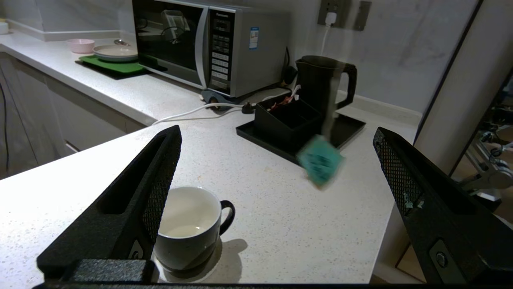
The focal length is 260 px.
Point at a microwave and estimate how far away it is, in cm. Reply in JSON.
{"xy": [213, 45], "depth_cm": 80.6}
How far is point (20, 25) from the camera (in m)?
1.420
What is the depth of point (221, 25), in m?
0.762
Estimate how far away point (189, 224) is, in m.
0.371
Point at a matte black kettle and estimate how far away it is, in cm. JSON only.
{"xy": [321, 70], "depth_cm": 71.7}
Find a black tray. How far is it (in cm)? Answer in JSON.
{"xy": [348, 125], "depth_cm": 81.5}
